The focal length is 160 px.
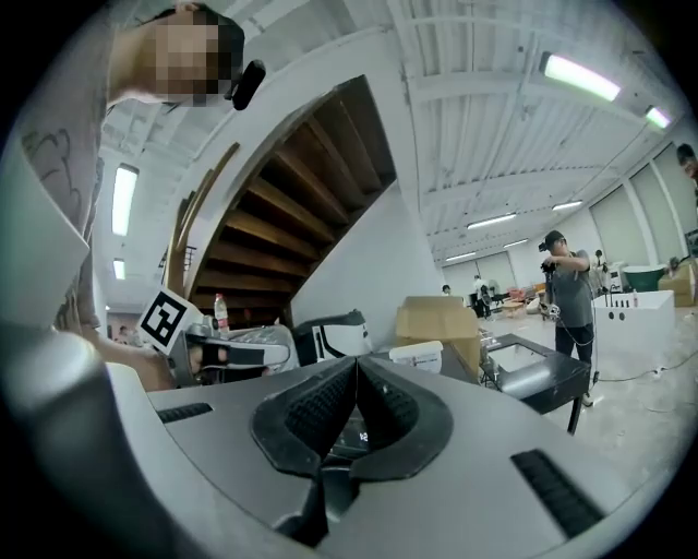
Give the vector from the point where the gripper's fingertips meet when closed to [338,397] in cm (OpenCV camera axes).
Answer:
(-0.3, 2.0, -2.0)

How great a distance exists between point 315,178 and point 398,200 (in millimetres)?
1051

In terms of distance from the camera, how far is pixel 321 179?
1.298m

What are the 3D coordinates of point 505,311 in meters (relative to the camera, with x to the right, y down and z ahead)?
(5.235, 1.182, 4.486)

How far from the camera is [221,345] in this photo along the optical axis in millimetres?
141

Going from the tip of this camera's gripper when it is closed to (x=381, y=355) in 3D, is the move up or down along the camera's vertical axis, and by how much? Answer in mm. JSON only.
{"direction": "down", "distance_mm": 339}

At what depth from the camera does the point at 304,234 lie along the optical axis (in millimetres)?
1629

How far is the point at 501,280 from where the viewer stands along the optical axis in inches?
169.46

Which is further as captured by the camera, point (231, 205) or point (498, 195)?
point (498, 195)

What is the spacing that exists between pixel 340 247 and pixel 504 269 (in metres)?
5.604

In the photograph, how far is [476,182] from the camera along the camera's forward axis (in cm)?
202.4

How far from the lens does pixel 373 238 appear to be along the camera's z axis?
6.099 feet

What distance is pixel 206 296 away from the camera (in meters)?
1.185

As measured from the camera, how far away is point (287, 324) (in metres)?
2.056

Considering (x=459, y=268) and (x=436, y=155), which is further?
(x=459, y=268)

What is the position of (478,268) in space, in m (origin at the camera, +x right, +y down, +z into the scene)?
(3.960, -0.314, 4.573)

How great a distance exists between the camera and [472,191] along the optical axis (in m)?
2.073

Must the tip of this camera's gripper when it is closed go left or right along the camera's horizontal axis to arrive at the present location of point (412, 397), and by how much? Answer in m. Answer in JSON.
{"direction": "right", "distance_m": 0.033}

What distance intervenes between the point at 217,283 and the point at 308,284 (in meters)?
1.037

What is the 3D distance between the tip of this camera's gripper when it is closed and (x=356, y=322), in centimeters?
135.7

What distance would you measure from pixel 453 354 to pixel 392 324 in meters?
1.184

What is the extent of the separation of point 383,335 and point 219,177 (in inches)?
81.40

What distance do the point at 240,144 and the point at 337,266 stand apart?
1494 millimetres

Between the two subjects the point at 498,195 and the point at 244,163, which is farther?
the point at 498,195

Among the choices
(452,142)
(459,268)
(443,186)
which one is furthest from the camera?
(459,268)

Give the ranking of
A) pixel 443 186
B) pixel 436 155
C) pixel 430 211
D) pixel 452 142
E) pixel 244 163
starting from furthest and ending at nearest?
1. pixel 430 211
2. pixel 443 186
3. pixel 436 155
4. pixel 452 142
5. pixel 244 163

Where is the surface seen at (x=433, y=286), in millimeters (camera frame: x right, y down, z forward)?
(957, 108, 1895)
